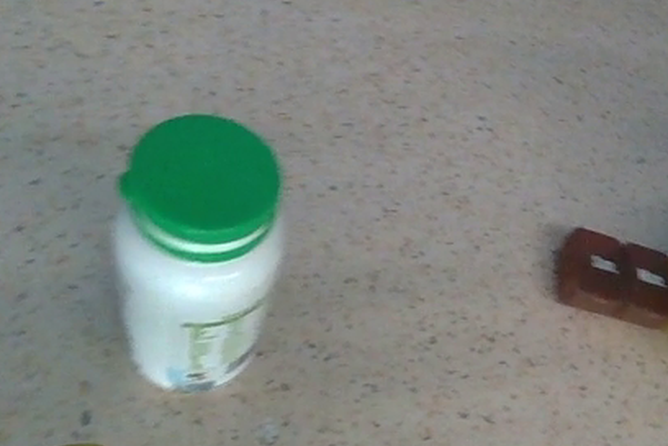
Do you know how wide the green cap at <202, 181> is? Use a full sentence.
A gripper closing on the green cap at <202, 181> needs an opening of about 40 mm.

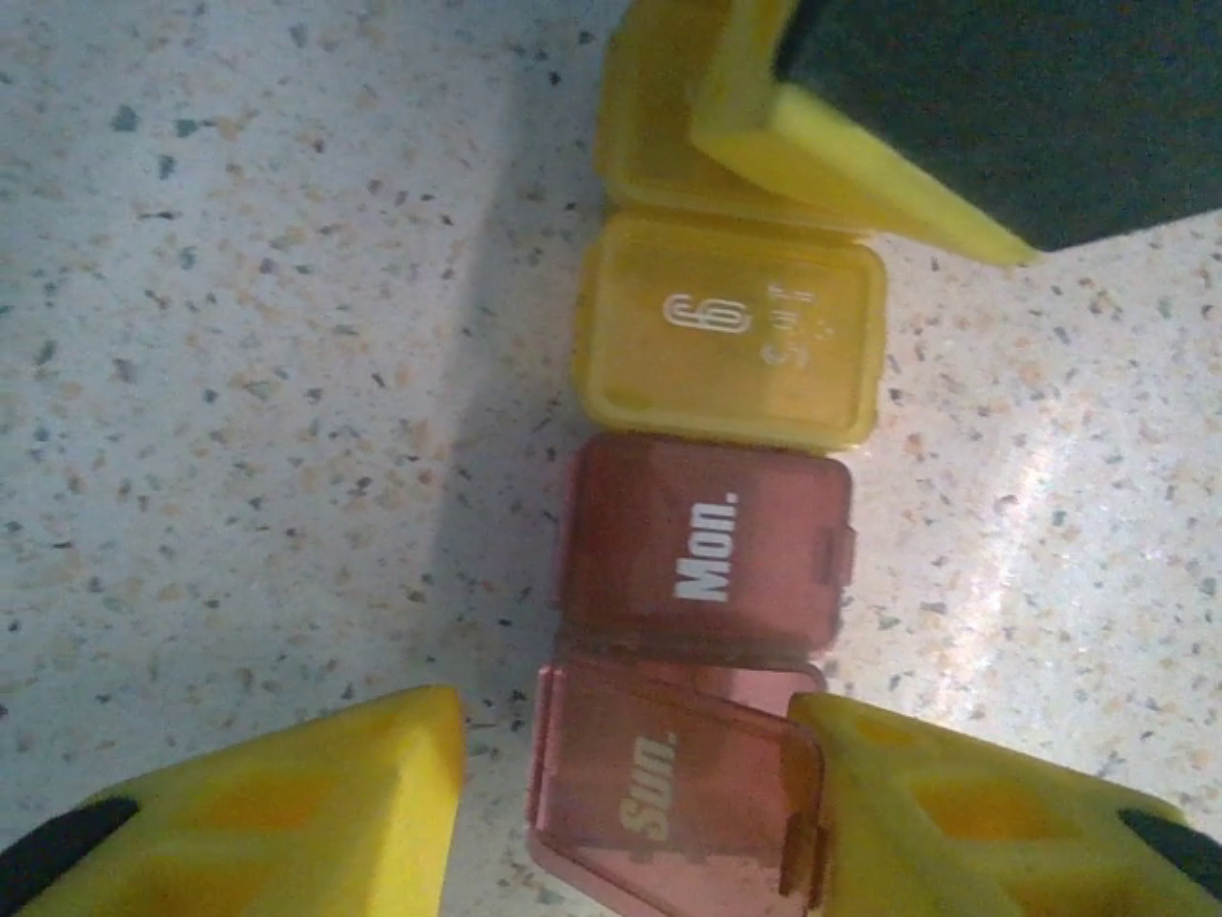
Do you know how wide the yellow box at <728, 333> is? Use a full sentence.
A gripper closing on the yellow box at <728, 333> needs an opening of about 29 mm.

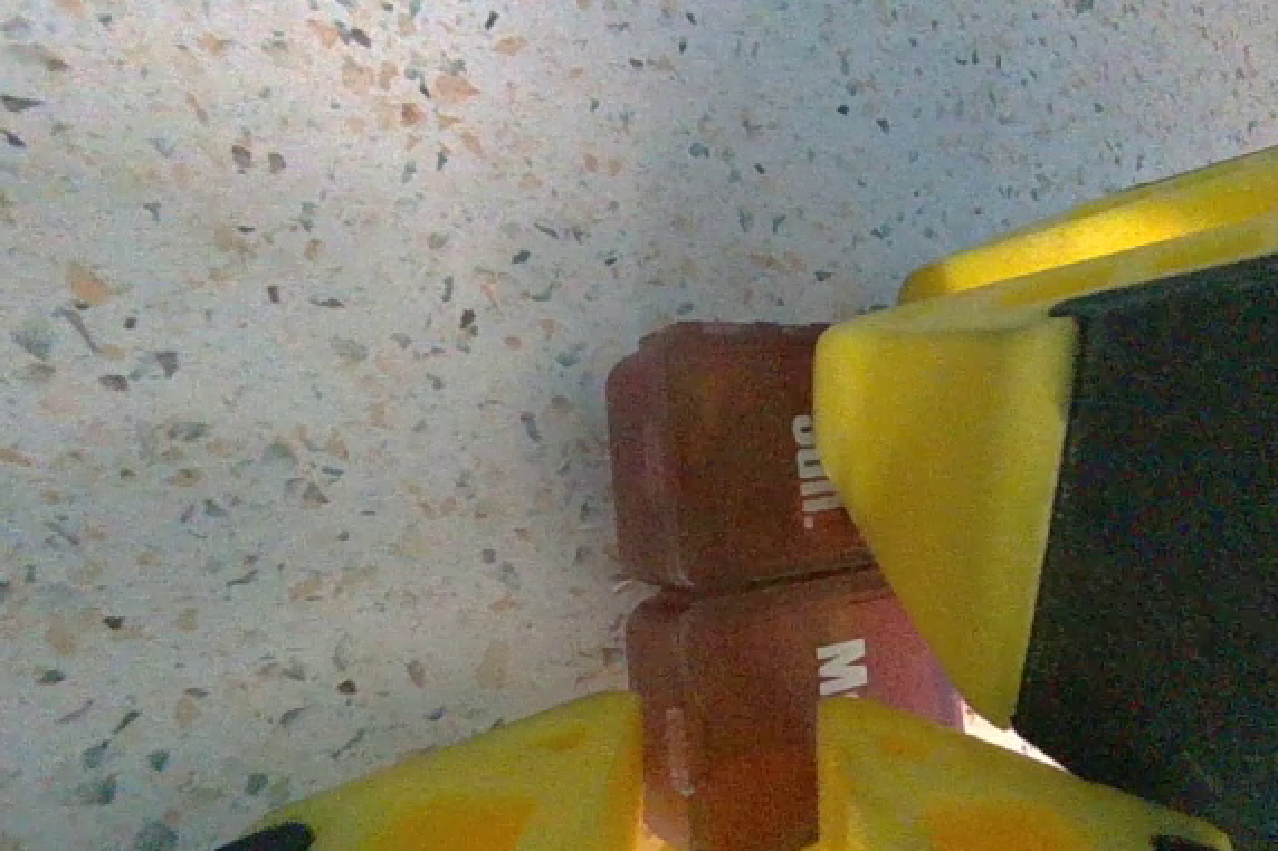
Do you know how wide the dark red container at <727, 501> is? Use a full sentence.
A gripper closing on the dark red container at <727, 501> needs an opening of about 23 mm.

